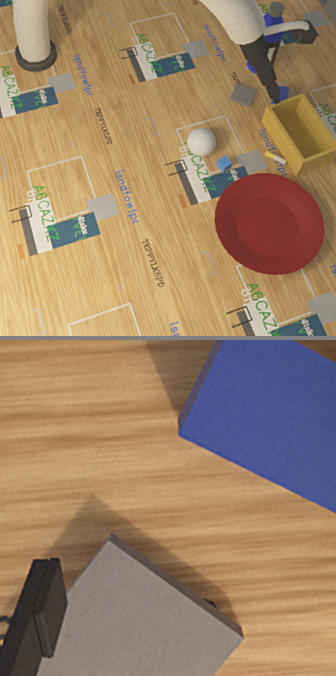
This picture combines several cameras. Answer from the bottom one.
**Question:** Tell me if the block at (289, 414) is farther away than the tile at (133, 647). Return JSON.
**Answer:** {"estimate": false}

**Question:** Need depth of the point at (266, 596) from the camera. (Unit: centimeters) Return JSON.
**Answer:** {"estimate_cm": 18.6}

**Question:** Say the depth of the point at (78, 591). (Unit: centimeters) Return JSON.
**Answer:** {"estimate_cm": 17.7}

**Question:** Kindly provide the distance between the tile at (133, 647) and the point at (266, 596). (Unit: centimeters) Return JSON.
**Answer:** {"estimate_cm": 4.0}

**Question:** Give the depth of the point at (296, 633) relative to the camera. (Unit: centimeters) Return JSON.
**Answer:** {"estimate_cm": 18.8}

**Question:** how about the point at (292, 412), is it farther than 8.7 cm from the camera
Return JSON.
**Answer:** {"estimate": true}

